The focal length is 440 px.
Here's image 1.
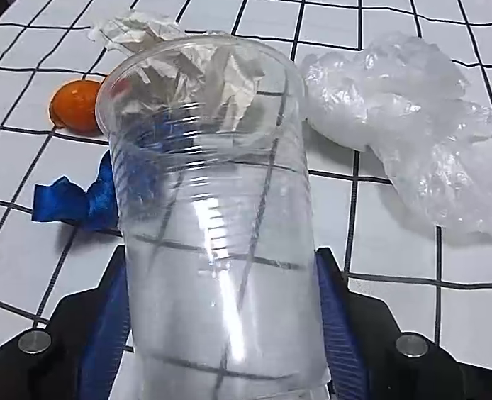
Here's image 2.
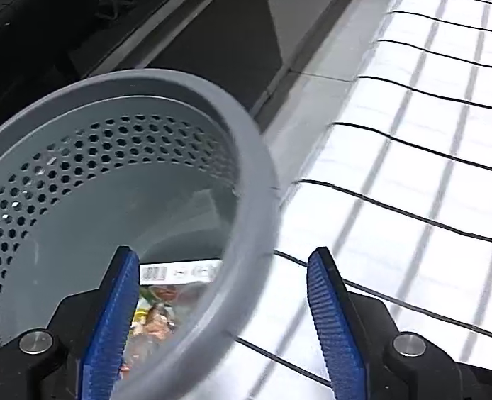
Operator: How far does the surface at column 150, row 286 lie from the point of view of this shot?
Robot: 45.1 centimeters.
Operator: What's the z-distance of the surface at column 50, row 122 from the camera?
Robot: 33.0 centimeters.
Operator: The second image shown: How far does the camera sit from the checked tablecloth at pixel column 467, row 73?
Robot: 26.4 centimeters.
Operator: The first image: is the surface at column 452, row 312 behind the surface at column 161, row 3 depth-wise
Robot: No.
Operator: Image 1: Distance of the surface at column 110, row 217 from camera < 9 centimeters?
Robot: No.
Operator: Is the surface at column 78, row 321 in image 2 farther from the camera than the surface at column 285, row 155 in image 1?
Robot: No.
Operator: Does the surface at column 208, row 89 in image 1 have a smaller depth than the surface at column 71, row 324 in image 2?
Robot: No.
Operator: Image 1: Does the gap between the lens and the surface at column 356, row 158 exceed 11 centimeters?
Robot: Yes.
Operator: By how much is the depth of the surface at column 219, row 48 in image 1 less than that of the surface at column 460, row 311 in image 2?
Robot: 5.2 centimeters.
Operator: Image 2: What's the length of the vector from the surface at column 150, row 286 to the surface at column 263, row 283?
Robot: 27.5 centimeters.
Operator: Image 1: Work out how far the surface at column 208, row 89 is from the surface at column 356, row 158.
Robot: 9.9 centimeters.
